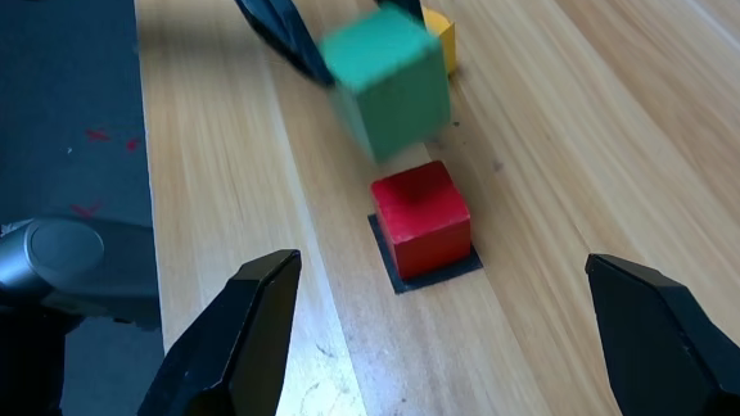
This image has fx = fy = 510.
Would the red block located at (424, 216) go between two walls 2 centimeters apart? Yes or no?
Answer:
No.
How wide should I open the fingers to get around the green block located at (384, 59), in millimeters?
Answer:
I'd estimate 49 millimeters.
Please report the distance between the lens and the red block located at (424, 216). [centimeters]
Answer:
It's roughly 24.5 centimeters from the lens.
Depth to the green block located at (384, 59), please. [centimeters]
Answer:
19.1 centimeters or so.
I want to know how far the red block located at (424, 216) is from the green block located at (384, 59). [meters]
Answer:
Just about 0.080 meters.
